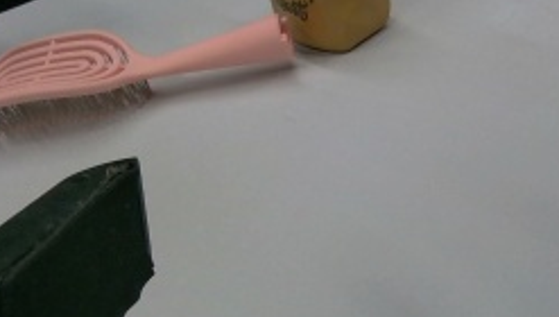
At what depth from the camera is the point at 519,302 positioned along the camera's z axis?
0.163 m

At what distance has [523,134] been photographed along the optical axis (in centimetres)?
22.4

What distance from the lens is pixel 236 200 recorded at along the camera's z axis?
24.2 centimetres

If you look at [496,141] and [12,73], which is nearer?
[496,141]

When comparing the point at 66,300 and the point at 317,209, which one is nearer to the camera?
the point at 66,300

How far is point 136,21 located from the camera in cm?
46.3

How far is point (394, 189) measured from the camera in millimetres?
220

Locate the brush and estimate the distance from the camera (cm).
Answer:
[89,75], 32.2 cm

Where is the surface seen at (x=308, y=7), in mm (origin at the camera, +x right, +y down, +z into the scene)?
(19, -96, 311)

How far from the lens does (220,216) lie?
0.236 meters

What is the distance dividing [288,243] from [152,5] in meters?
0.352

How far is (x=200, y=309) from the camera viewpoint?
19.9cm

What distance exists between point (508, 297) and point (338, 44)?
0.666ft

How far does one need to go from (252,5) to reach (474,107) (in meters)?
0.244

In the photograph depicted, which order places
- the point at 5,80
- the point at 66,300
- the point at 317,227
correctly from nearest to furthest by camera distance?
the point at 66,300, the point at 317,227, the point at 5,80

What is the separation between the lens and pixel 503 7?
0.324 meters

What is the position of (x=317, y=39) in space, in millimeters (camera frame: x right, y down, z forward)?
(26, -79, 324)

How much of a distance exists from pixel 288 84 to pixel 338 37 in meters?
0.046
